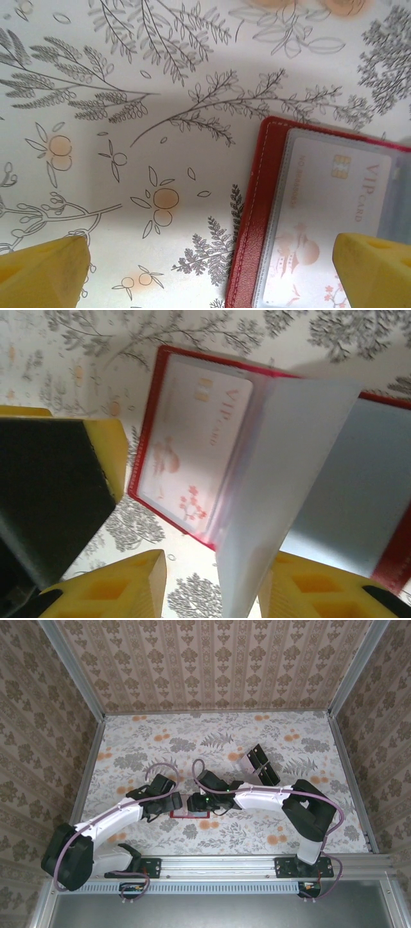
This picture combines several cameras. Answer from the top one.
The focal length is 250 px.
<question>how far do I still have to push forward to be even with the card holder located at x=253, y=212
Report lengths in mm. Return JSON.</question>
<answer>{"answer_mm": 32}</answer>
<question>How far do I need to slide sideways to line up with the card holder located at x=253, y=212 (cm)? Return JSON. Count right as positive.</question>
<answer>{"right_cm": 2.2}</answer>
